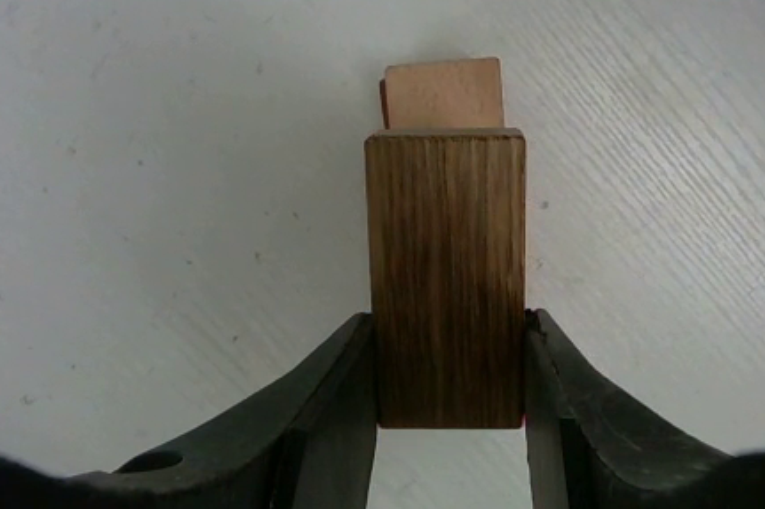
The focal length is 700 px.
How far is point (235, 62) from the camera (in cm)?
20.7
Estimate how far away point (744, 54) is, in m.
0.207
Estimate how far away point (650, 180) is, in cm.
21.3
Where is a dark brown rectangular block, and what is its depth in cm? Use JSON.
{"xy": [444, 188], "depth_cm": 13.1}
